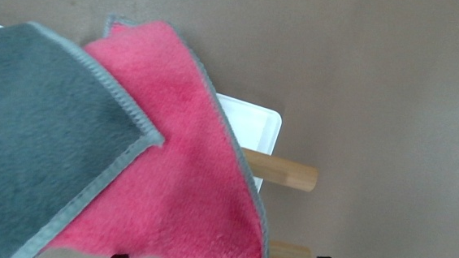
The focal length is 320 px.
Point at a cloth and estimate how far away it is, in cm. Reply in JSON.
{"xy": [184, 207], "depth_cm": 14.8}
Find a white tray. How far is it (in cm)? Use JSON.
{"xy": [254, 123], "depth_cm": 27.4}
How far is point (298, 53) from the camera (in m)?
0.274
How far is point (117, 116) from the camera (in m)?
0.150
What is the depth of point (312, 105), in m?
0.285
